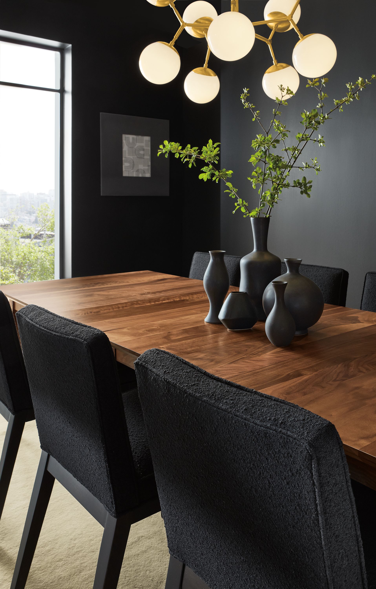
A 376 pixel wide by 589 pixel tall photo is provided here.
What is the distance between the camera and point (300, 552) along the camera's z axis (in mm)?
620

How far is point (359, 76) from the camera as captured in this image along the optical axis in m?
3.45

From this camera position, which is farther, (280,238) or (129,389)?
(280,238)

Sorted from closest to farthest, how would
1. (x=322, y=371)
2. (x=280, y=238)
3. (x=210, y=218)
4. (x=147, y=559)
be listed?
(x=322, y=371)
(x=147, y=559)
(x=280, y=238)
(x=210, y=218)

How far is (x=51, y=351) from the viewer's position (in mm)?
1085

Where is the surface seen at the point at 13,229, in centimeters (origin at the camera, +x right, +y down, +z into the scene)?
(-157, -59, 436)

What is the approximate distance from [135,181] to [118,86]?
904 millimetres

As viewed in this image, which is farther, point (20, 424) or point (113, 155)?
point (113, 155)

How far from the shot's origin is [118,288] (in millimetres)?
2441

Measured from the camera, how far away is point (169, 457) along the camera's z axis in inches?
33.1

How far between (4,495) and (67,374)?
973 millimetres

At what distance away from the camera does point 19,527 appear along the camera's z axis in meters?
1.85

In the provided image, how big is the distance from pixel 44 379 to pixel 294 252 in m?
3.21

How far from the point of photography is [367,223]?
138 inches

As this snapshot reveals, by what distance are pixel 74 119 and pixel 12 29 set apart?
2.74ft

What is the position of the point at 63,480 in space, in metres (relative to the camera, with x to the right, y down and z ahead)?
(-0.35, 0.52, 1.35)

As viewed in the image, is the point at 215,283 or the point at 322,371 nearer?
the point at 322,371

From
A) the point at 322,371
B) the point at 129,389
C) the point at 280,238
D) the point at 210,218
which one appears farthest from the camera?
the point at 210,218

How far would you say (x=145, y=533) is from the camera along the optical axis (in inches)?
71.7

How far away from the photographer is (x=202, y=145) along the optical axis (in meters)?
5.00

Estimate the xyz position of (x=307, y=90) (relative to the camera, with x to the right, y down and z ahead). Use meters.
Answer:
(0.95, -1.62, 3.84)

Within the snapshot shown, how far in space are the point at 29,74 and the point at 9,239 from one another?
1.46 m

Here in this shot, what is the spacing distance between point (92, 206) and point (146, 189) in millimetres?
631
